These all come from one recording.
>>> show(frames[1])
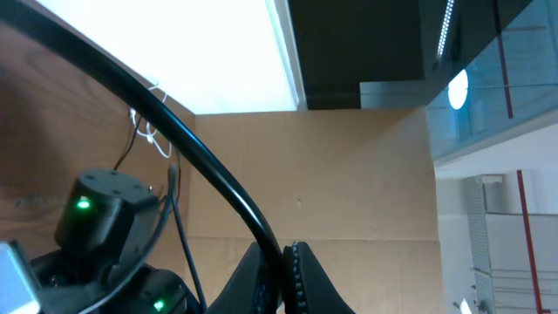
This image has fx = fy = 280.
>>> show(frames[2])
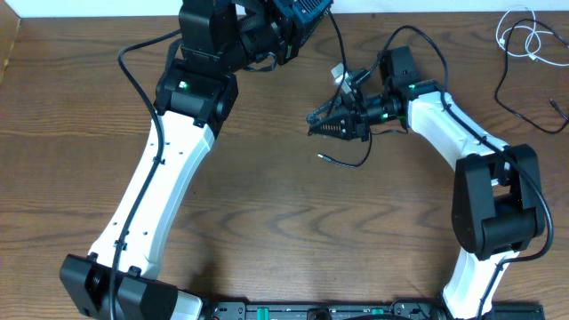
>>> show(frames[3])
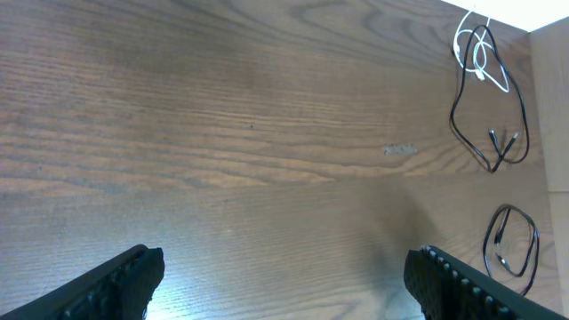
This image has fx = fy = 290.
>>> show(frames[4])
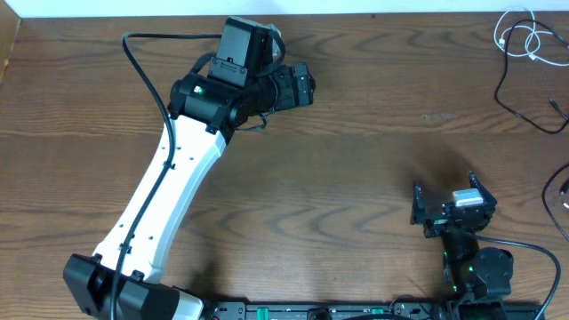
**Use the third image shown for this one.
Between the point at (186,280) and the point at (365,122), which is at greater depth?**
point at (365,122)

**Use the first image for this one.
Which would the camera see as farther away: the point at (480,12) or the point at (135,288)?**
point at (480,12)

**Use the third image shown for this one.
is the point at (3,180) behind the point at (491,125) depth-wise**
nope

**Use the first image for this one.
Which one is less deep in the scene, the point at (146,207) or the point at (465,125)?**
point at (146,207)

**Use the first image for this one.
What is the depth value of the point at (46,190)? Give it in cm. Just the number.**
44.8

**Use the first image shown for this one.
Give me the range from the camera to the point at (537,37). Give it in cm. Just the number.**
201.0

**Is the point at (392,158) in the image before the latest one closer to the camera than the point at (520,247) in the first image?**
yep

